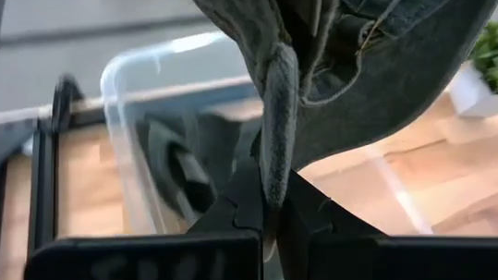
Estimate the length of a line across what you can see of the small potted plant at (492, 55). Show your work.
True size ≈ 13.5 cm
Edges: (492, 21), (492, 115)
Size in the image = 115 - 21 = 94 px
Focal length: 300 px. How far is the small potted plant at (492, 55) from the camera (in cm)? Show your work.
Depth = focal length · true size / size in the image = 300 · 13.5 / 94 = 43.1 cm
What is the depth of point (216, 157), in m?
0.356
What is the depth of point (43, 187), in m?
0.343
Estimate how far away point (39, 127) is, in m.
0.374
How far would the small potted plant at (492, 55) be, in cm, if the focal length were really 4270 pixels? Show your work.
Depth = focal length · true size / size in the image = 4270 · 13.5 / 94 = 613.2 cm
